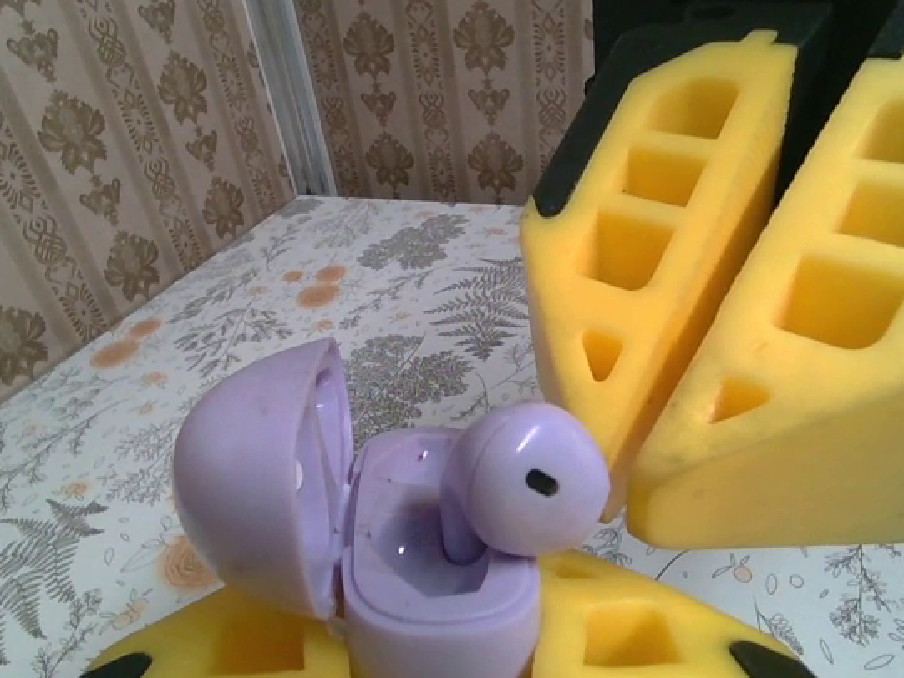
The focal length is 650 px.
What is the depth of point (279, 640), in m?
0.070
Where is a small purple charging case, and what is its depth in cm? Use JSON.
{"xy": [323, 535], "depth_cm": 6.5}
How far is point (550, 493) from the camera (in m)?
0.061
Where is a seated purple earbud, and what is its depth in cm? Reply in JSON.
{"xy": [527, 478], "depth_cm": 6.1}
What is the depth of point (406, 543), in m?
0.067
